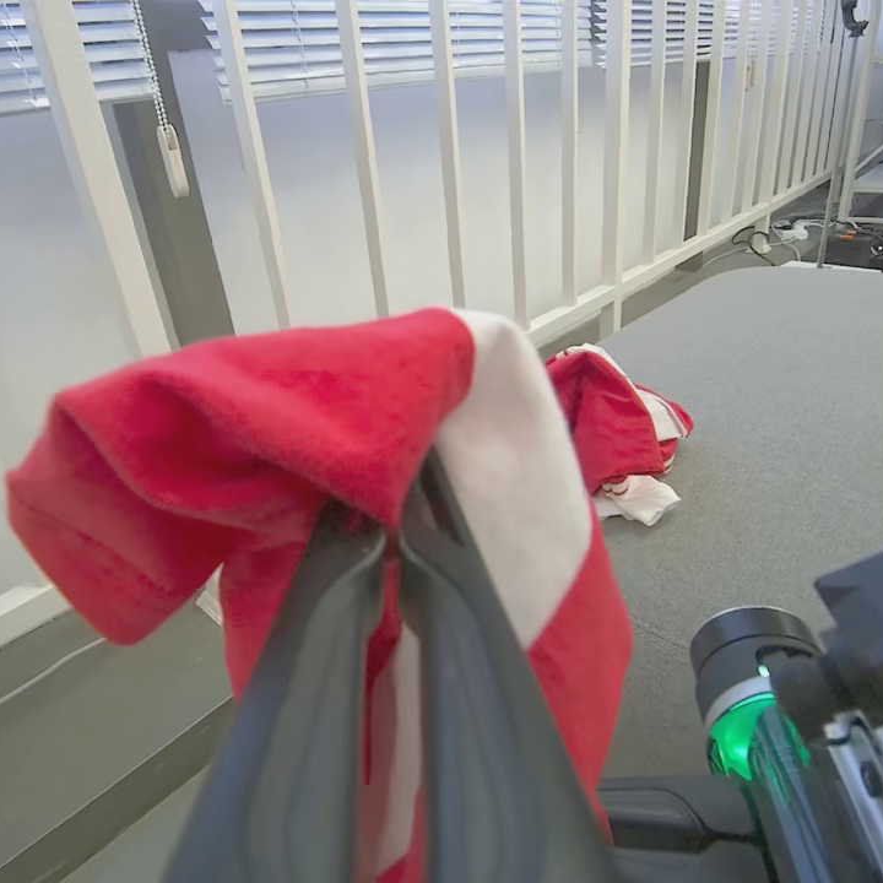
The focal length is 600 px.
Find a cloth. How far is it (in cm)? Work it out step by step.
Location: (628, 424)
Edge pixels: (605, 352), (659, 518)
Apparent size = √((659 − 605)² + (518 − 352)²) = 175 px
Real size ≈ 15.0 cm
Depth = focal length × real size / apparent size = 600 × 15.0 / 175 = 51.4 cm
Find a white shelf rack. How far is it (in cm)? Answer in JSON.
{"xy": [873, 179], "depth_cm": 222.2}
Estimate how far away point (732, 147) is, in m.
1.791
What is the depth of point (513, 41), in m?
1.050
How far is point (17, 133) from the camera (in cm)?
78.1
